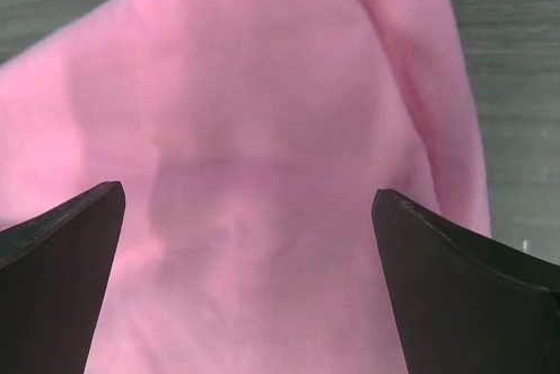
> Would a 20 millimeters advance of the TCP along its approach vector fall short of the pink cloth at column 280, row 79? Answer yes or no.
yes
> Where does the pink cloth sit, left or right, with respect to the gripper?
right
